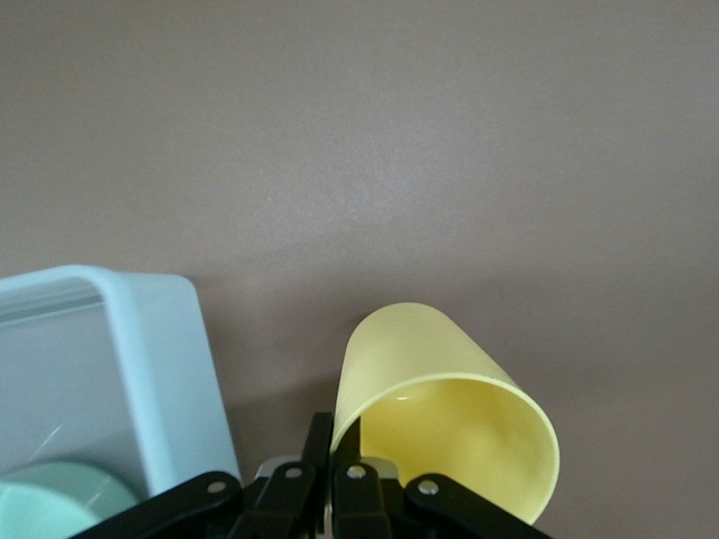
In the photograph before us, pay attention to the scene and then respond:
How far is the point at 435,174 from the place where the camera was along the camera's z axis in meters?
0.248

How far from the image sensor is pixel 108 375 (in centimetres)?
25.3

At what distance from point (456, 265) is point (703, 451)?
0.195 metres

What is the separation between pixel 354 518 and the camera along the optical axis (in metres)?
0.091

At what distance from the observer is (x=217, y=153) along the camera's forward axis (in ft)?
0.796

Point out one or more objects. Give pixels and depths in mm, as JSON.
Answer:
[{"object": "mint bowl", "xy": [56, 505], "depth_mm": 231}]

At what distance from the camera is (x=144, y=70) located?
9.35 inches

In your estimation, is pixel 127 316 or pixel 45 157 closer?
pixel 127 316

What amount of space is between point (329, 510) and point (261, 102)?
0.673 ft

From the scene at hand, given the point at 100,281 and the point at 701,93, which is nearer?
the point at 100,281

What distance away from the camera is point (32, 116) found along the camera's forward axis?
238mm

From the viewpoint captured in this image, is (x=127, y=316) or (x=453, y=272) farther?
(x=453, y=272)

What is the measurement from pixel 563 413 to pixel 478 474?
0.376 ft

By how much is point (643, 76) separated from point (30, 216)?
1.167ft

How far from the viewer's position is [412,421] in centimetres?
22.1

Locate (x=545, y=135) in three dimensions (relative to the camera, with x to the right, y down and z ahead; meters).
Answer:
(0.104, -0.080, 0.248)

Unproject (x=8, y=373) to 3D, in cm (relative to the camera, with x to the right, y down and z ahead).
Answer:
(-20.5, 5.7, 25.0)

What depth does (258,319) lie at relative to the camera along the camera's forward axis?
25.2cm
